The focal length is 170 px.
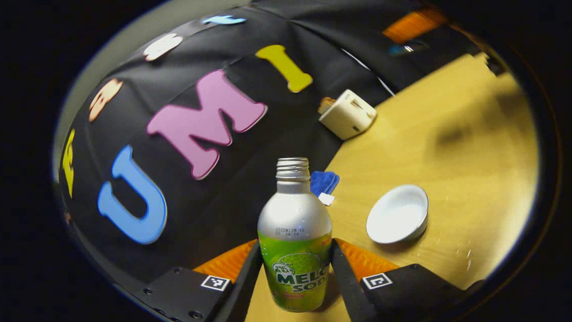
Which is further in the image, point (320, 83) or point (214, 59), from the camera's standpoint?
point (320, 83)

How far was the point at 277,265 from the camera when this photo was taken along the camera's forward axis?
9.6cm

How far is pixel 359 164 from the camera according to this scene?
0.364 meters

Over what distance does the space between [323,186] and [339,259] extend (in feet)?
1.009

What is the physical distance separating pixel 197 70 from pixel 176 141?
29.6 cm

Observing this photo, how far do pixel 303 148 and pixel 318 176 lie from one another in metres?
0.121

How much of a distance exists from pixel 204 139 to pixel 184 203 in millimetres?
199

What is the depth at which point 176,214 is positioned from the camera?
339 mm

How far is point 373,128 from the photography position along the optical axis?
440 mm

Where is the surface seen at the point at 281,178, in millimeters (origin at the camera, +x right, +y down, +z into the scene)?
(-3, 14, 114)

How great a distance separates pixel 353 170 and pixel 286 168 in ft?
0.991

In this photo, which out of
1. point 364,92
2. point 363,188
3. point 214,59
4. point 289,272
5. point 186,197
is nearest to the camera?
point 289,272

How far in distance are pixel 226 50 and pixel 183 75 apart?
209mm

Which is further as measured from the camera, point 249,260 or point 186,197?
point 186,197

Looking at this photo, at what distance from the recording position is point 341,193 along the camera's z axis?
336 millimetres

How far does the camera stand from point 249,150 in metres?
0.448

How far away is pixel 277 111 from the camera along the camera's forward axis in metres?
0.501

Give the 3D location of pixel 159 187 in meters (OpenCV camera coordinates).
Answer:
(-0.341, 0.075, 0.332)

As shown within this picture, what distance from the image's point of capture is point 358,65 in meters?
0.500

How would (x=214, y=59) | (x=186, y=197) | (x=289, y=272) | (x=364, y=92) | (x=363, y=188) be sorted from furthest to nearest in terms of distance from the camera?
(x=364, y=92)
(x=214, y=59)
(x=186, y=197)
(x=363, y=188)
(x=289, y=272)

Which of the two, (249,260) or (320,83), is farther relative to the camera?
(320,83)

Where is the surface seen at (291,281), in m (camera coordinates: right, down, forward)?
(0.002, 0.103, 0.091)

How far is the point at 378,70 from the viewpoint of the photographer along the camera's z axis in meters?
0.478
